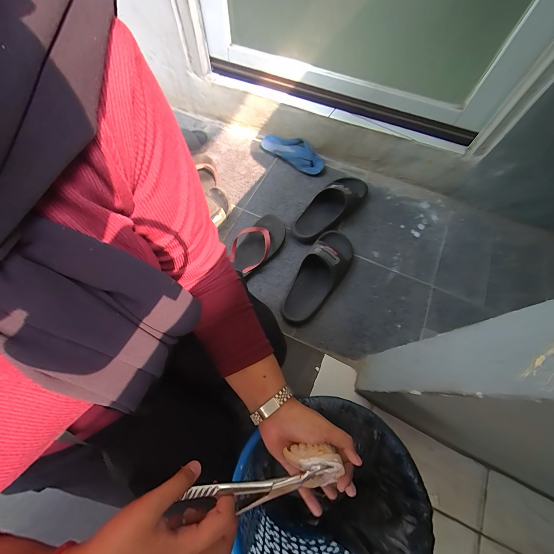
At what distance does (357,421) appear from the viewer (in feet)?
1.176

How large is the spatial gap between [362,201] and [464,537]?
792mm

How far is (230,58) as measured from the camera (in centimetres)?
80.8

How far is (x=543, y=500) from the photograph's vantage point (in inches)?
20.92

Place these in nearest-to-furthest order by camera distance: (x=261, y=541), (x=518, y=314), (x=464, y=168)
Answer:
(x=518, y=314)
(x=261, y=541)
(x=464, y=168)

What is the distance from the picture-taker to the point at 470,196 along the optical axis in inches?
31.63

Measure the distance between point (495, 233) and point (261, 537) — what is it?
0.950 metres

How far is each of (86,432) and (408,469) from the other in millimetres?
406

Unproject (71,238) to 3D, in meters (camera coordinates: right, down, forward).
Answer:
(-0.120, -0.022, 0.150)

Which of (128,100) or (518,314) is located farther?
(518,314)

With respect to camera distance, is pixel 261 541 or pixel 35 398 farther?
pixel 261 541

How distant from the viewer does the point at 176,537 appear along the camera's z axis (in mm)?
219

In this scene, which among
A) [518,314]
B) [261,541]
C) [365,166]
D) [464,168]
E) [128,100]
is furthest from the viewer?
[365,166]

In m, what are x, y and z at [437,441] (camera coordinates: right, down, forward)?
(0.349, 0.358, 0.562)

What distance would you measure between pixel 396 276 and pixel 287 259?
0.309 metres

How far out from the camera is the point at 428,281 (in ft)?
2.335

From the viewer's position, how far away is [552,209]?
29.26 inches

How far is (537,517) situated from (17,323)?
2.936 ft

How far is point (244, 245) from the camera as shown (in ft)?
2.367

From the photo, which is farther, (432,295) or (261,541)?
(432,295)

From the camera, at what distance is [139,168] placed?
18.7cm

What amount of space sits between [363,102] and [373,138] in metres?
0.101

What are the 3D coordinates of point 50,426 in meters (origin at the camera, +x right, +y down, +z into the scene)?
(-0.167, 0.111, 0.190)
